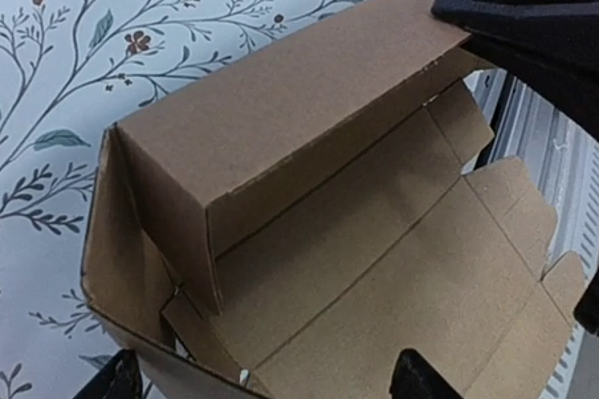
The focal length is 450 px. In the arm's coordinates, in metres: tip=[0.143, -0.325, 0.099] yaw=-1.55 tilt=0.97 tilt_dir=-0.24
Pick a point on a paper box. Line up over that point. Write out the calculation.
Paper box: at (310, 137)
Spot straight below the gripper: (187, 367)
Offset right in the picture ~ 0.005 m
Offset up in the picture ~ 0.055 m
Picture right, in the arm's axes = (cos(yaw), sin(yaw)) = (cos(-1.55), sin(-1.55)) = (0.021, -1.000)
Picture up, in the arm's axes = (-sin(yaw), cos(yaw)) = (1.000, 0.021)
Move = offset right * picture right + offset up * picture up = 0.005 * (0.021, -1.000) + 0.055 * (1.000, 0.021) = (0.055, -0.004) m
New position = tip + move = (0.143, -0.325) + (0.055, -0.004) = (0.198, -0.329) m
Length of the move = sqrt(0.055**2 + (-0.004)**2) = 0.055 m
Lined up already (within 0.02 m)? 0.055 >= 0.02, so no
